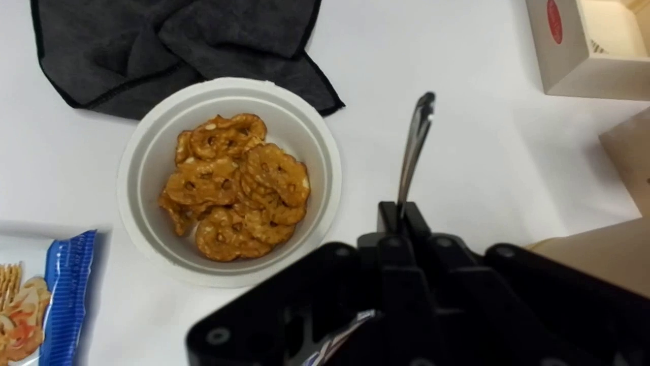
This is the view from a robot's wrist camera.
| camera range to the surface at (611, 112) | 379 mm |
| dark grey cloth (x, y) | (193, 40) |
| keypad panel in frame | no |
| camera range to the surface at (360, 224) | 320 mm |
